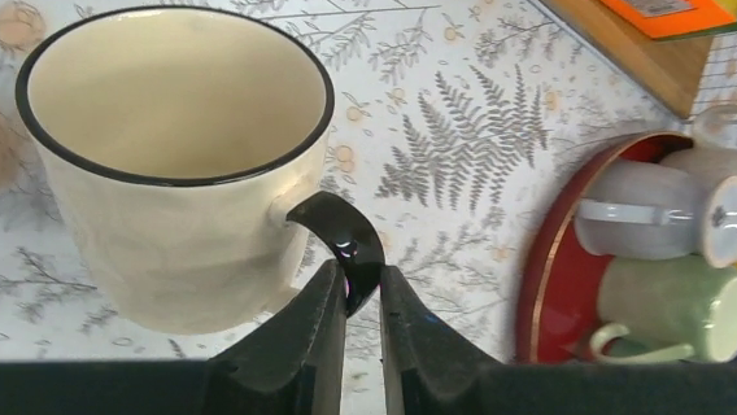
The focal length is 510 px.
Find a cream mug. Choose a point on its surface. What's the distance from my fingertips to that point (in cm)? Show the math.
Where the fingertips would meet: at (362, 275), depth ≈ 14.9 cm
Cream mug: at (177, 123), depth ≈ 18.5 cm
Ahead = object depth − fingertip depth = 18.5 − 14.9 = 3.6 cm
Right of the fingertips ≈ -6.8 cm
Down from the fingertips ≈ -5.1 cm
Distance = √(ahead² + right² + down²) = √(3.6² + (-6.8)² + (-5.1)²) = 9.2 cm
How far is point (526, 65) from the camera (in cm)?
36.5
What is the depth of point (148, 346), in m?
0.256
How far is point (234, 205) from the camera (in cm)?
13.4
